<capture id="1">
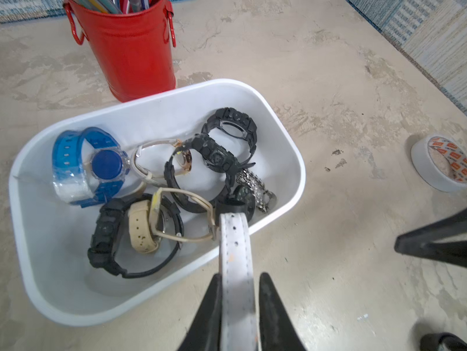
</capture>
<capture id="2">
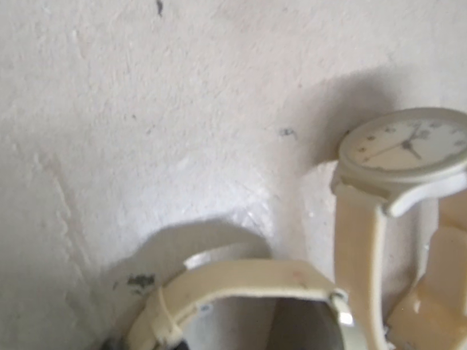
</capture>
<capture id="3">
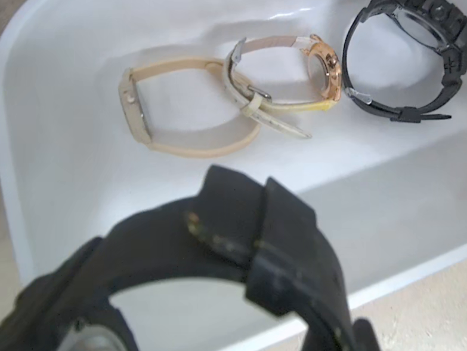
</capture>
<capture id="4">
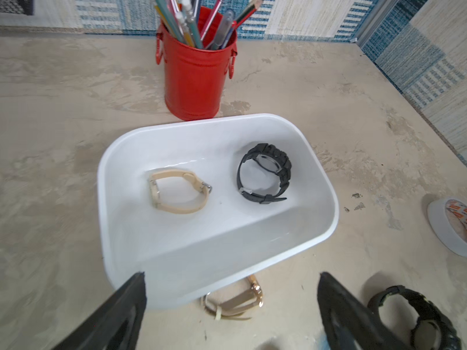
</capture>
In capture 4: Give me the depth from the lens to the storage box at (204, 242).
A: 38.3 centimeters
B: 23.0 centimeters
B
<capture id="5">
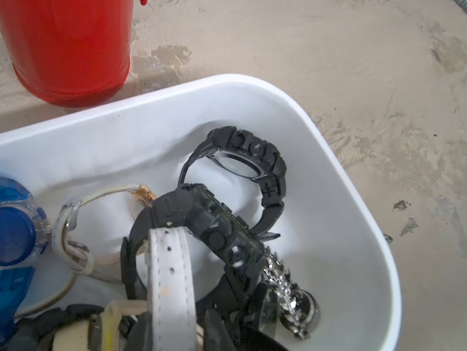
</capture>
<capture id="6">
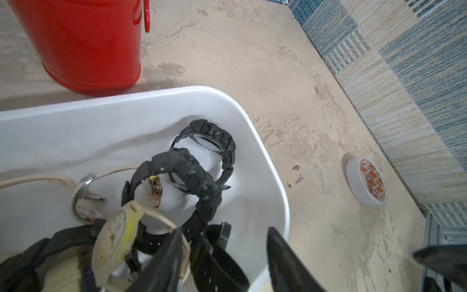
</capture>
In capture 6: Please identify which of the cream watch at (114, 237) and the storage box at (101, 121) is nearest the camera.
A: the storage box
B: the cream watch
B
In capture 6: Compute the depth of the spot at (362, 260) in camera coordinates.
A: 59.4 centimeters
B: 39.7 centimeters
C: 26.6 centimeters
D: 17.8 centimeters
C
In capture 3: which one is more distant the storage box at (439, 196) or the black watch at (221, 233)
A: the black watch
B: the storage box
B
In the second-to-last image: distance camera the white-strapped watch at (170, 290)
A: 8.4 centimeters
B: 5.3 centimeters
A
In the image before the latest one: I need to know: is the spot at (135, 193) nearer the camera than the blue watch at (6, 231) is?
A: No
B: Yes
A
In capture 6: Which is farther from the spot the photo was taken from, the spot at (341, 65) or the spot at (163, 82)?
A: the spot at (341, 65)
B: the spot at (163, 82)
A
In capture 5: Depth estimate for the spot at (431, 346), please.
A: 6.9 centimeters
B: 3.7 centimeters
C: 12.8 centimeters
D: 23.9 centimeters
D
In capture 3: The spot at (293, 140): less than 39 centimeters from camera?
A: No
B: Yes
B
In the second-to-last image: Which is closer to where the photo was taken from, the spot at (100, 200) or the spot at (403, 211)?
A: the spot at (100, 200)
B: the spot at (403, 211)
A
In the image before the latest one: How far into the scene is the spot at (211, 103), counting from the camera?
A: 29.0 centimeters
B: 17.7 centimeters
B
